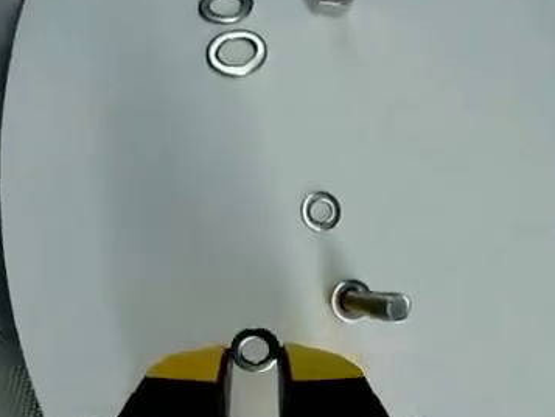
The depth of the spot at pixel column 392, row 153 is 17.4 cm.
In this photo, of the spot at pixel column 280, row 33 and the spot at pixel column 59, row 414, the one closer to the camera is the spot at pixel column 59, row 414.
The distance between the lens and the spot at pixel column 59, row 240 is 15.0 cm.
From the viewpoint of this photo, the spot at pixel column 439, row 335 is 15.5 cm away.
The camera's distance to the spot at pixel column 426, row 324 comes out to 15.5 cm.
As far as I can tell, the spot at pixel column 95, row 134 is 16.4 cm from the camera.
